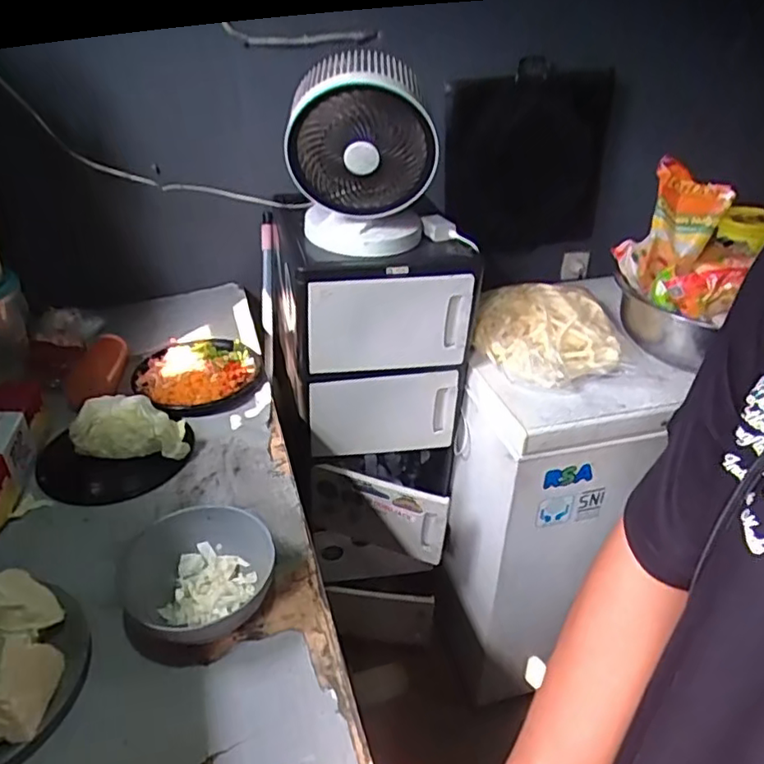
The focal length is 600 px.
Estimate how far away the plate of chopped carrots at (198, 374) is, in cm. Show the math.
Edge pixels: (131, 387), (263, 365)
Physical size ≈ 24.3 cm
Apparent size = √((263 − 131)² + (387 − 365)²) = 134 px
Depth = focal length × physical size / apparent size = 600 × 24.3 / 134 = 108.8 cm
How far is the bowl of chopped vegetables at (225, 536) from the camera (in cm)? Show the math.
Edge pixels: (118, 575), (273, 575)
Physical size ≈ 17.3 cm
Apparent size = 273 − 118 = 155 px
Depth = focal length × physical size / apparent size = 600 × 17.3 / 155 = 67.0 cm
